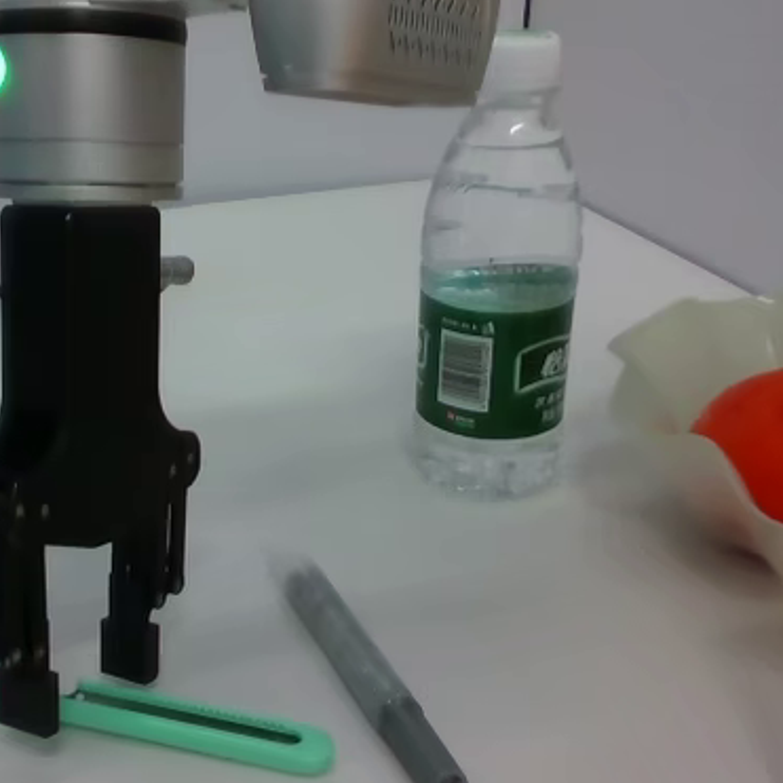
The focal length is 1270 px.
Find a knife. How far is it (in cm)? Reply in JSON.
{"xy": [153, 733], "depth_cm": 38.6}
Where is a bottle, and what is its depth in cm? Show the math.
Pixel: (492, 300)
Opposite edges: (486, 494), (513, 33)
Size in pixels = sqrt((513 - 486)^2 + (494 - 33)^2) = 462 px
True size: about 18.0 cm
Depth = focal length * true size / size in pixels = 1270 * 18.0 / 462 = 49.5 cm
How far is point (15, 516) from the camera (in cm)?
34.0
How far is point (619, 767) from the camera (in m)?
0.378
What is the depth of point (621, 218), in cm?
83.7
